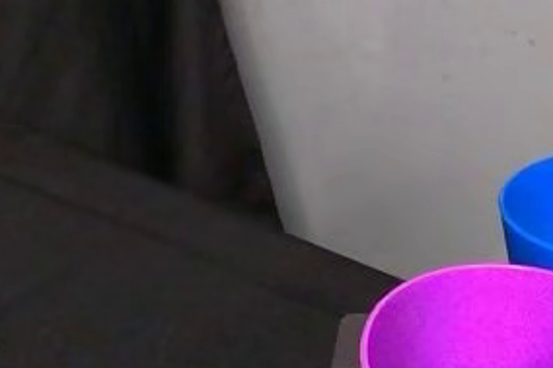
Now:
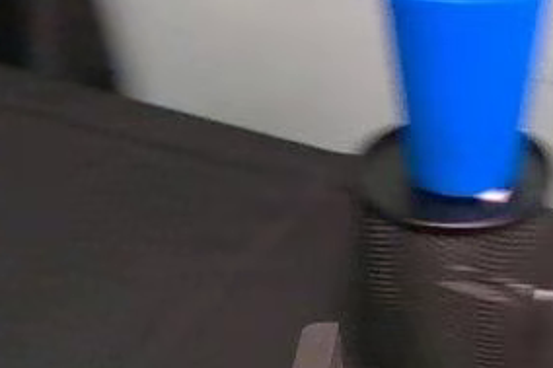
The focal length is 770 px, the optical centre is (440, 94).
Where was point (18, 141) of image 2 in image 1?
[129, 271]
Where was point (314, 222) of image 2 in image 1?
out of view
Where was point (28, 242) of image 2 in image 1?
out of view
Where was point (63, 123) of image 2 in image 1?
[176, 249]
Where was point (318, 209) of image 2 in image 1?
out of view
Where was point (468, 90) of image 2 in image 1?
out of view
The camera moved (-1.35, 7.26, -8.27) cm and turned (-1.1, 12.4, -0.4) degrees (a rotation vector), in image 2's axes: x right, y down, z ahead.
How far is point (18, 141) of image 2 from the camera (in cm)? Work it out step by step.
Match in image 1: (129, 271)
Lens distortion: small
Corrected for the turn = (129, 271) rotated by (1.1, -12.4, 0.4) degrees = (-86, 273)
Shift in y = 273 − 141 = 132 px
Pixels from centre = 273 − 94 = 179 px
Depth = (focal length × move down − pixels from centre × move ahead) ÷ shift = (770 × 7.26 − 179 × (-8.27)) ÷ 132 = (5590.2 − (-1480.33)) ÷ 132 = 7070.53 ÷ 132 = 53.6 cm
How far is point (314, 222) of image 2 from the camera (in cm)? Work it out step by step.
Match in image 1: out of view, so can't triangulate
Estimated depth ≈ 44.4 cm
